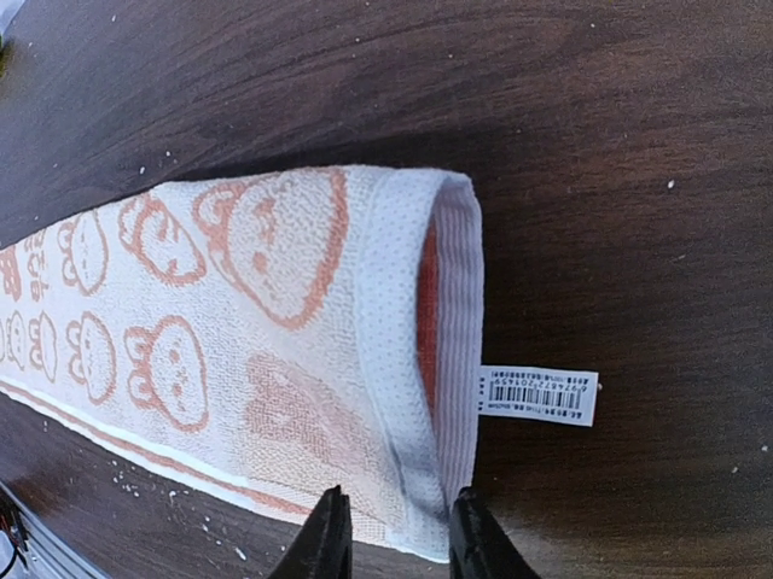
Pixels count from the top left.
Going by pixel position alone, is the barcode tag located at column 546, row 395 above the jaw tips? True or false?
true
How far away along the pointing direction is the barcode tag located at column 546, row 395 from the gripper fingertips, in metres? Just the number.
0.024
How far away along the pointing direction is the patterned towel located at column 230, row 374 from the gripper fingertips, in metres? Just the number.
0.046
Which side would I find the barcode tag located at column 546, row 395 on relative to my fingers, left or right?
right
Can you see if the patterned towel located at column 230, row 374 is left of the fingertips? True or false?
true
